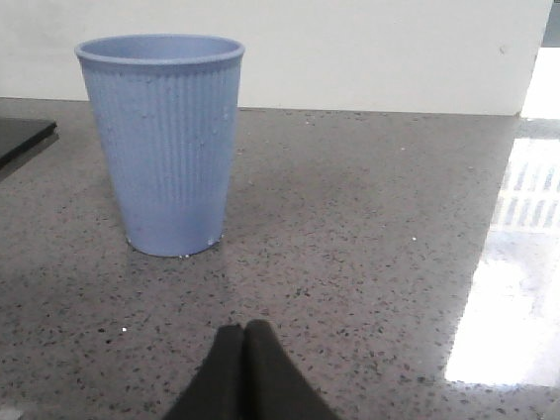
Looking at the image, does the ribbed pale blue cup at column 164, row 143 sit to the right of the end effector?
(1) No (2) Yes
(1)
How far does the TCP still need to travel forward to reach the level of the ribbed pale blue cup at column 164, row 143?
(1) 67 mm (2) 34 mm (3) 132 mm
(3)
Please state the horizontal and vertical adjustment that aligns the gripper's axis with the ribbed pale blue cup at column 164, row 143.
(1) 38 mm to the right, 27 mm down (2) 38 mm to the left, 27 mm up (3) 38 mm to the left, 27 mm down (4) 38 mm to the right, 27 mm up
(2)
